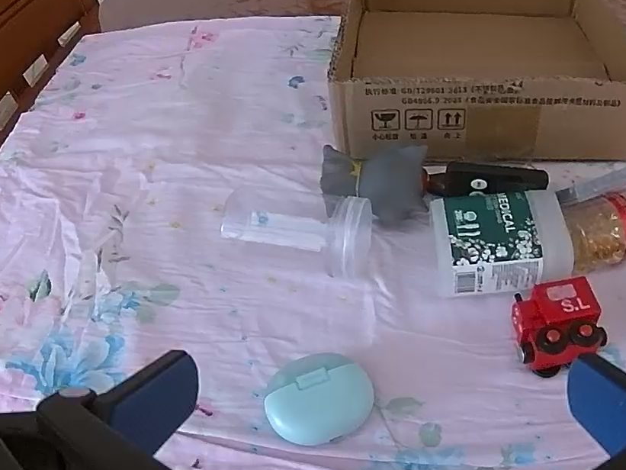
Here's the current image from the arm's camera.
In normalised coordinates running from -1 at the right edge to +1 at the left edge, is the red toy train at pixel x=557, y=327's horizontal coordinate negative or positive?
[A] negative
[B] positive

A

To tow the red toy train closer to the centre of the photo, which side of it should the rope be tied to, right or left?
[A] left
[B] right

A

